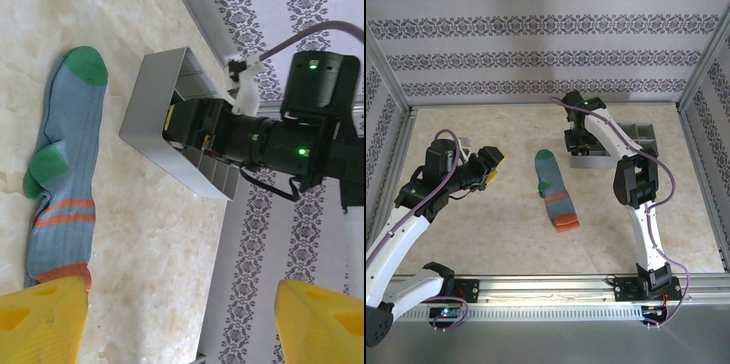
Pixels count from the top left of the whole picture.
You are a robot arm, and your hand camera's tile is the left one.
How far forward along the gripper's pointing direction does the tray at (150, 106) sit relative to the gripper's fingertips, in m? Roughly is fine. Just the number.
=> 0.36
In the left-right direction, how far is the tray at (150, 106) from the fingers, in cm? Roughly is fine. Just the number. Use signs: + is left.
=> +4
